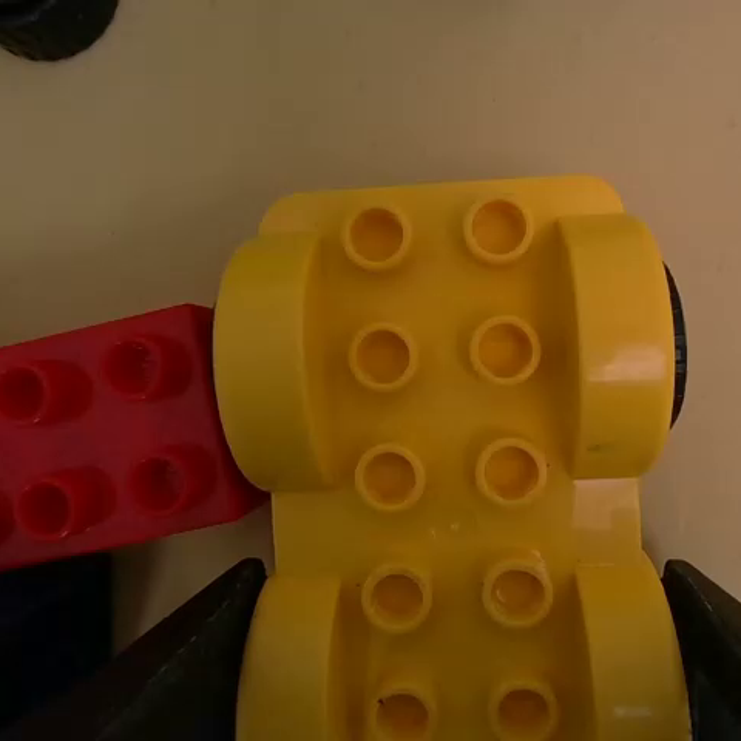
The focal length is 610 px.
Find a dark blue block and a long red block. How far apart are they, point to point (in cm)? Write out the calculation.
Dark blue block: pixel (33, 650), depth ≈ 8.2 cm
Long red block: pixel (88, 434), depth ≈ 8.4 cm
Difference in the image plane ≈ 3.0 cm
Depth difference = 8.4 - 8.2 = 0.2 cm
Total distance = √(difference in the image plane² + depth difference²) = √(3.0² + 0.2²) = 3.0 cm
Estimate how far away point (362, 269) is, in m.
0.079
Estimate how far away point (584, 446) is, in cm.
7.4
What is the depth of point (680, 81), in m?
0.098
